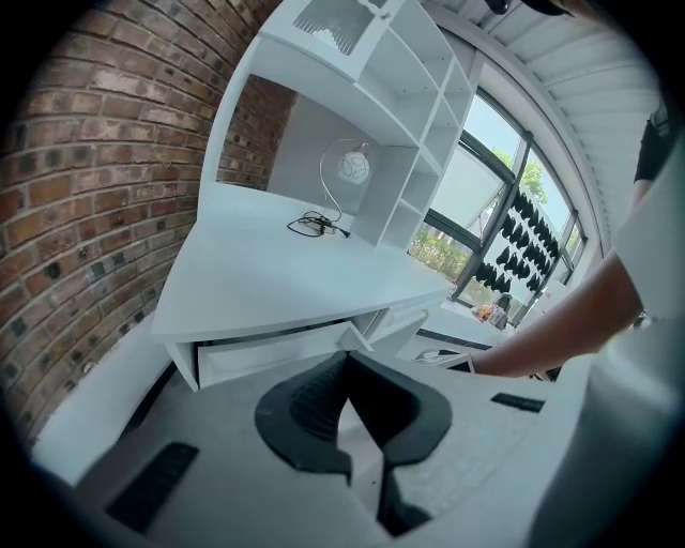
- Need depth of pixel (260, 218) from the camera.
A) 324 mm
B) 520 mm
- B
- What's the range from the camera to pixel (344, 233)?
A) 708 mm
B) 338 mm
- A
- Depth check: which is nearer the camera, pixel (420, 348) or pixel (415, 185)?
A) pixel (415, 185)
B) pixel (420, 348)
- A
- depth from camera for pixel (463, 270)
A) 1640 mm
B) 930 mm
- A
